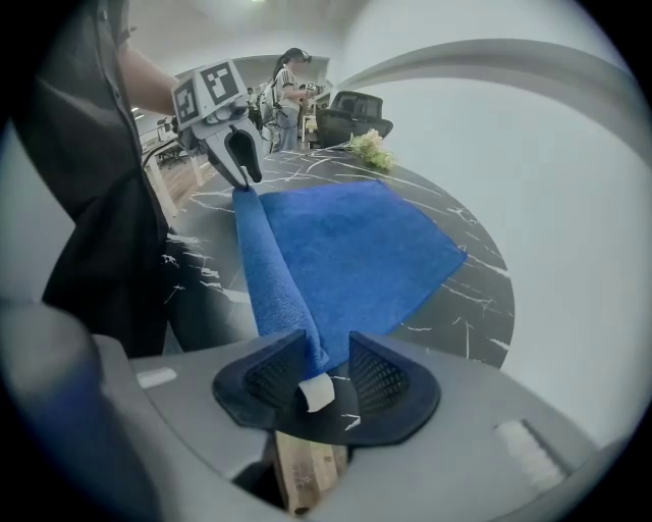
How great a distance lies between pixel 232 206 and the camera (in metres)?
0.253

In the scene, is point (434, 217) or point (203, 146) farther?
point (434, 217)

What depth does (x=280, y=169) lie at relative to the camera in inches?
14.96

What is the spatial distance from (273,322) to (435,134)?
4.165 ft

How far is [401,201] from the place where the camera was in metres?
0.339

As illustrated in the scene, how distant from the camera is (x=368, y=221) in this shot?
0.851 feet

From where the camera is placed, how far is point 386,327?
14.7 cm

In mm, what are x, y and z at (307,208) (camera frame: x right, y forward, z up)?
(-39, 263, 85)

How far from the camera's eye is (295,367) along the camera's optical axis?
0.297 feet

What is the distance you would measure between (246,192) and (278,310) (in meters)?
0.224

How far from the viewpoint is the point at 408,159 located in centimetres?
101.1

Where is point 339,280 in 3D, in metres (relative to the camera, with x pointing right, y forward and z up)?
(0.012, 0.177, -0.028)

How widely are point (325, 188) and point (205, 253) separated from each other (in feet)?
0.865

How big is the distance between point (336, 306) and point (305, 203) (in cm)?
19.8

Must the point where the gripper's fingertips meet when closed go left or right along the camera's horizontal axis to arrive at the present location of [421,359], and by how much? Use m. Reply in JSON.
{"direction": "right", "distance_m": 0.052}

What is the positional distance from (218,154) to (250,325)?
238 mm

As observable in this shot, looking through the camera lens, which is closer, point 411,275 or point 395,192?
point 411,275

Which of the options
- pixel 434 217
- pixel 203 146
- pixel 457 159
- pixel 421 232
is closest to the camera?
pixel 203 146

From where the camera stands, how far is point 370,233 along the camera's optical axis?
0.239 meters

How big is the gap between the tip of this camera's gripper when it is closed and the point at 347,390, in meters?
0.067

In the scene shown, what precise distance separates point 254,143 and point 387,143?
4.243ft

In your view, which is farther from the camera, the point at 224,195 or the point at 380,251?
the point at 224,195

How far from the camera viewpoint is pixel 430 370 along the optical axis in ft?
0.167

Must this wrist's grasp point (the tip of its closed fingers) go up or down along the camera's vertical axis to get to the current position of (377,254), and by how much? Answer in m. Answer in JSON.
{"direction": "up", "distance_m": 0.056}

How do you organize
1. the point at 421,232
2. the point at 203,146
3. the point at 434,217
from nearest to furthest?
1. the point at 203,146
2. the point at 421,232
3. the point at 434,217

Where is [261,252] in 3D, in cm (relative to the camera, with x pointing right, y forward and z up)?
(-8.3, 17.7, 0.5)

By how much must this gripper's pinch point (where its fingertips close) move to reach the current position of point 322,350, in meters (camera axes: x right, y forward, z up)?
(0.001, 0.020, -0.032)
